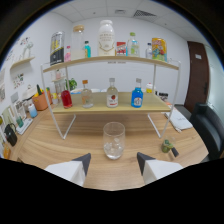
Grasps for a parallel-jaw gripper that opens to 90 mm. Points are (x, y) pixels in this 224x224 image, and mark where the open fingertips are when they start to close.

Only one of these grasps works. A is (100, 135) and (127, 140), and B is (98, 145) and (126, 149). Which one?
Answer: A

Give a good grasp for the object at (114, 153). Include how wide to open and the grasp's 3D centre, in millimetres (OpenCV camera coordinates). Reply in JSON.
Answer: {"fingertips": [[100, 136], [128, 136]], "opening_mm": 83, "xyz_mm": [7, 71, 256]}

